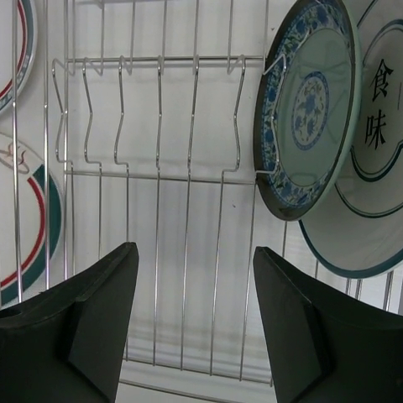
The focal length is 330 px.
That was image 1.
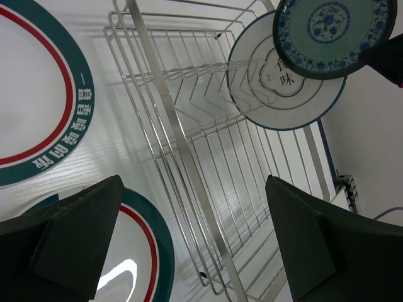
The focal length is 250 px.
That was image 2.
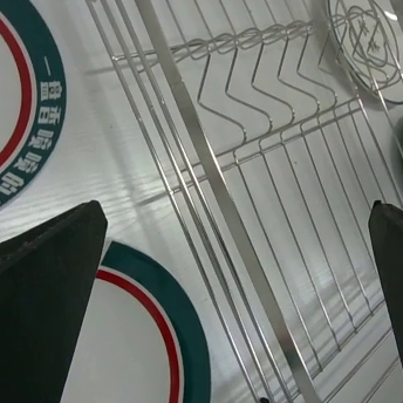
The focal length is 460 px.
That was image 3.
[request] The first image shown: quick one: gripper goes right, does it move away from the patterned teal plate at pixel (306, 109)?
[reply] nope
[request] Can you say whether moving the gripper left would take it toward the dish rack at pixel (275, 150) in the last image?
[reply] nope
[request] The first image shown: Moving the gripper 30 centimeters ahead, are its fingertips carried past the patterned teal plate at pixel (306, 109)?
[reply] yep
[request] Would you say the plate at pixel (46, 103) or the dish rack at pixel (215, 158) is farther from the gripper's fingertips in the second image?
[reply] the dish rack
